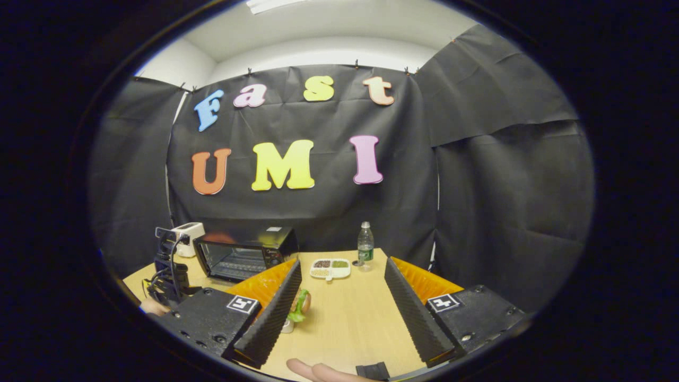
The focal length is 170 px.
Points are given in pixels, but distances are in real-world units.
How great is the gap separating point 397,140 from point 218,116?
4.000 feet

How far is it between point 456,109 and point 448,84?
8.16 inches

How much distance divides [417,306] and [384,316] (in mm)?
394

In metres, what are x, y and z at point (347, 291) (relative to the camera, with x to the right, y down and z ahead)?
(0.021, 0.358, 0.478)

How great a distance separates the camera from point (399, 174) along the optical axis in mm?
955

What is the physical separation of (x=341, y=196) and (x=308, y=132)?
0.47 meters

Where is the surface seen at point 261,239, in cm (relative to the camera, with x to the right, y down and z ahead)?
(-25.8, 16.2, 49.1)

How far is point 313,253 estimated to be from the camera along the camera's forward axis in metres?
0.82

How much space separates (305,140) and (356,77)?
2.252ft

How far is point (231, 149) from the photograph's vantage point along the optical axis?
0.86 metres

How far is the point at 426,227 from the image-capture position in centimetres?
95.4

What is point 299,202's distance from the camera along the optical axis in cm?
90.6

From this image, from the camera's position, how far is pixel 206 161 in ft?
2.73

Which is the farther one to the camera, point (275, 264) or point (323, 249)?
point (323, 249)

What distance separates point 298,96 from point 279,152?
455 millimetres

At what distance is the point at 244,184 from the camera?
871 mm

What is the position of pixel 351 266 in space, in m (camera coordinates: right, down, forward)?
(0.043, 0.342, 0.664)

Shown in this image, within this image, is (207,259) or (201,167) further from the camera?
(201,167)

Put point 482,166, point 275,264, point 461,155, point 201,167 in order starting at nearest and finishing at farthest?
point 275,264, point 482,166, point 461,155, point 201,167

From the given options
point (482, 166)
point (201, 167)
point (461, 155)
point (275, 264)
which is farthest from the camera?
point (201, 167)

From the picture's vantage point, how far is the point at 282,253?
0.44 meters

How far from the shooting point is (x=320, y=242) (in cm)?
90.3
